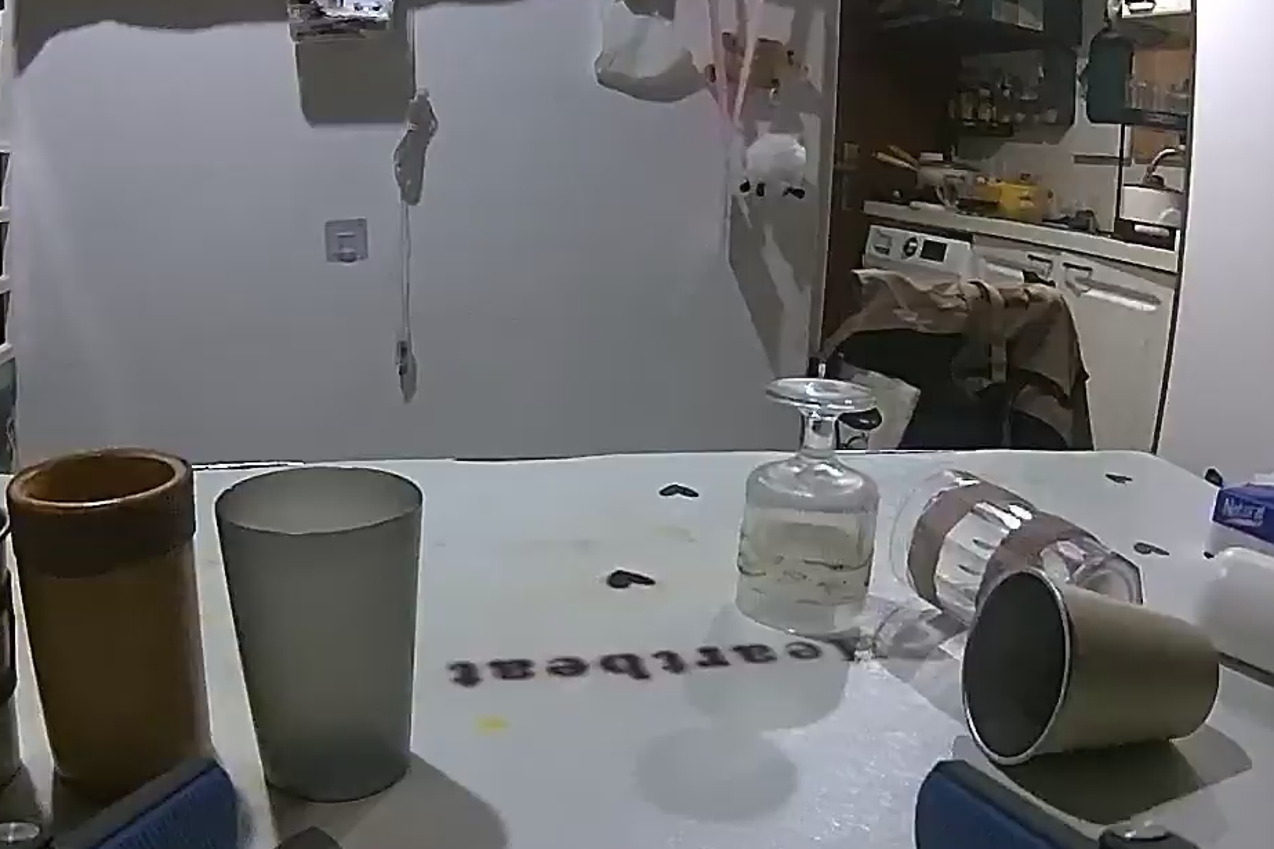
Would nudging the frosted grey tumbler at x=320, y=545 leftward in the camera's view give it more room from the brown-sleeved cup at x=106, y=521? no
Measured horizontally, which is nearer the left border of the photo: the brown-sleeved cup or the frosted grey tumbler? the brown-sleeved cup
